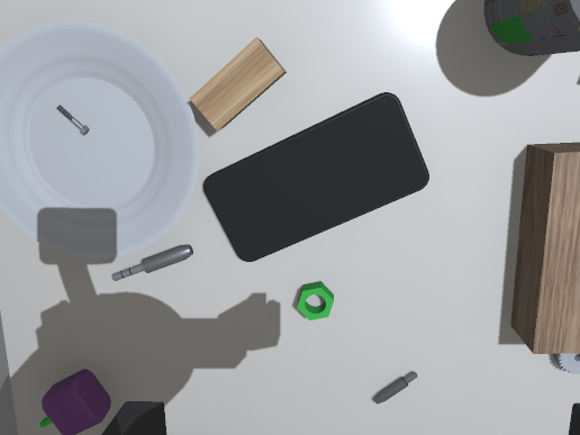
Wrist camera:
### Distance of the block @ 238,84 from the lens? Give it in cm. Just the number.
33.3

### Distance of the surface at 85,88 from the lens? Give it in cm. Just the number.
36.5

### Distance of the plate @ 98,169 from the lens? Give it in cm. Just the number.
38.0

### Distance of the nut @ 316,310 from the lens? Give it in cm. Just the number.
39.9

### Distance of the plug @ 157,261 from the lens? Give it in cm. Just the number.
38.9

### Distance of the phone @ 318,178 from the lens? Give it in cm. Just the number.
37.1

